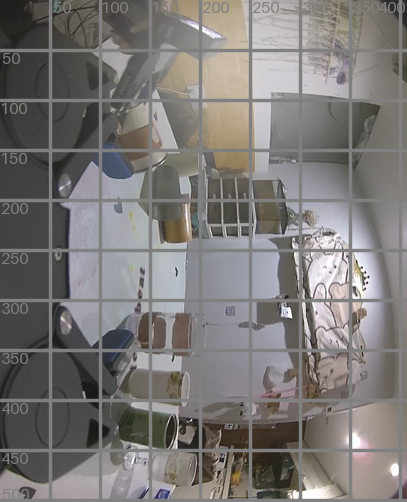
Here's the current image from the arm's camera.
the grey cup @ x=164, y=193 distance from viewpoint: 19.0 inches.
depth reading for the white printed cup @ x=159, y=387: 13.3 inches.
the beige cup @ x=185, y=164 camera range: 21.8 inches.
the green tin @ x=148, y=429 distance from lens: 11.9 inches.
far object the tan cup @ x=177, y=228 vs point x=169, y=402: The tan cup @ x=177, y=228.
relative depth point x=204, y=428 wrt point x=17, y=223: 39.9 inches.
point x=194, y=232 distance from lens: 57.4 inches.
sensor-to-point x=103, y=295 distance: 12.6 inches.
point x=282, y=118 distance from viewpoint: 48.3 inches.
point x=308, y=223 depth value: 52.2 inches.
